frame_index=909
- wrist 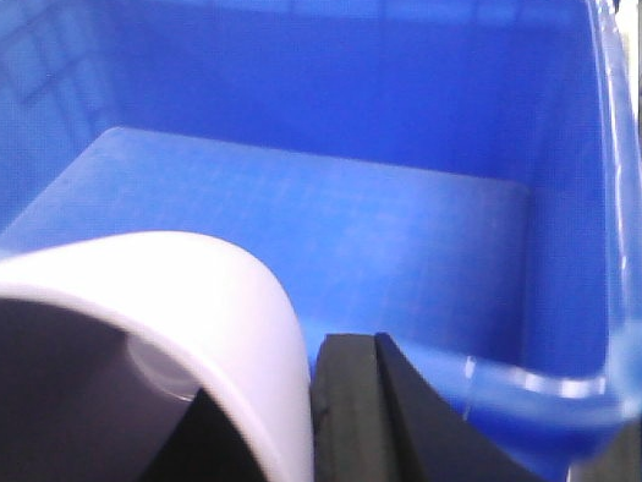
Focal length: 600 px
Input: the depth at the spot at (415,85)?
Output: 454 mm
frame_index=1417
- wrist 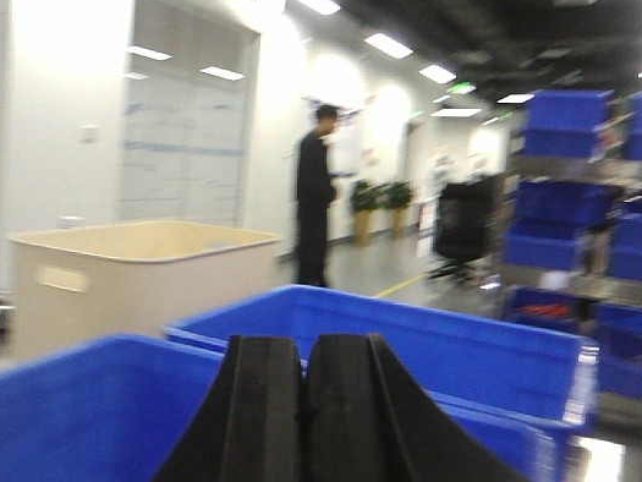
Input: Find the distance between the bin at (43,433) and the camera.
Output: 514 mm
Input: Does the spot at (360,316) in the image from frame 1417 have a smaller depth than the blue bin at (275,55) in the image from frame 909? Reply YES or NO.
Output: NO
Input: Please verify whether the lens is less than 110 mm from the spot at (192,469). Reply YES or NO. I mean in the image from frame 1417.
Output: YES
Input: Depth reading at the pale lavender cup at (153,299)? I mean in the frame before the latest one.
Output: 91 mm
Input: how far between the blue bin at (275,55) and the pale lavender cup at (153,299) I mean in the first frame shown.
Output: 411 mm
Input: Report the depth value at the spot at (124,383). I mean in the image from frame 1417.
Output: 595 mm
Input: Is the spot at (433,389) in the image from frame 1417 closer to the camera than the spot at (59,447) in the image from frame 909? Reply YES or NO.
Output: NO
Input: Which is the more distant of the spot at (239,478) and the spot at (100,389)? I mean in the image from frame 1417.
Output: the spot at (100,389)
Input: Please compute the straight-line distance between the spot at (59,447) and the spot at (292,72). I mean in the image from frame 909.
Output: 387 mm
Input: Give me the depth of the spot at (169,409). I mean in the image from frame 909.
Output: 169 mm
